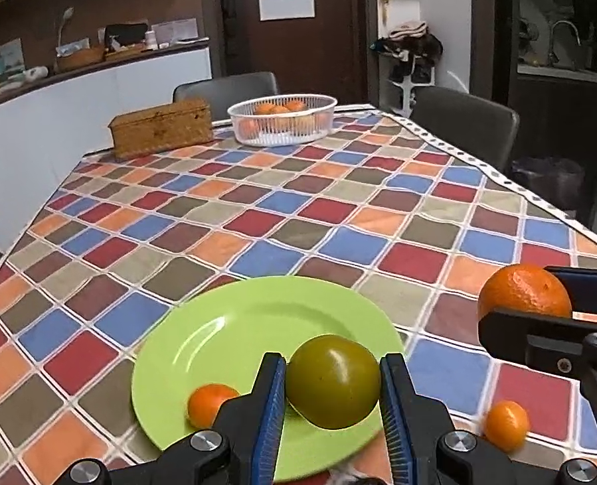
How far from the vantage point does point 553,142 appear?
81.51 inches

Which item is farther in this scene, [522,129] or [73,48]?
[522,129]

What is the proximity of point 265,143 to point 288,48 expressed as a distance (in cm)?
170.0

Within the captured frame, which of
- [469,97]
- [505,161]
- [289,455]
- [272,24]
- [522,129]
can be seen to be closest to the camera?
[289,455]

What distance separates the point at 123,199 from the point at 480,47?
178.6 cm

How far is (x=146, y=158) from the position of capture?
3.019 ft

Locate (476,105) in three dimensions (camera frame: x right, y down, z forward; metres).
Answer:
(0.369, -0.295, 0.770)

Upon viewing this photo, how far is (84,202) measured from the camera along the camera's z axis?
71.7 cm

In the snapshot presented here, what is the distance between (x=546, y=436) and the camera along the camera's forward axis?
0.231 metres

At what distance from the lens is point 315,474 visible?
0.780ft

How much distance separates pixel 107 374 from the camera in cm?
33.0

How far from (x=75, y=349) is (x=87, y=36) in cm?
209.2

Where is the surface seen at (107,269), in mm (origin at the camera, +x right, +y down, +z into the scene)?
(-251, 32, 492)

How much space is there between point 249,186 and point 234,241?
0.190m

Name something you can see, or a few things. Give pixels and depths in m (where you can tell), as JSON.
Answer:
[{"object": "round green fruit", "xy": [334, 381], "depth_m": 0.104}, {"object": "green plate", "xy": [238, 335], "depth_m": 0.358}, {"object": "wicker box", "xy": [163, 129], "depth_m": 0.929}, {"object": "white basket", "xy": [284, 119], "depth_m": 0.840}, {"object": "small mandarin", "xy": [209, 403]}]

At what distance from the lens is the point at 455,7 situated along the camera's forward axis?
176.0 cm

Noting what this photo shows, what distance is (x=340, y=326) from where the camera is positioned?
13.78 inches

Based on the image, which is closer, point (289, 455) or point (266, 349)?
point (289, 455)
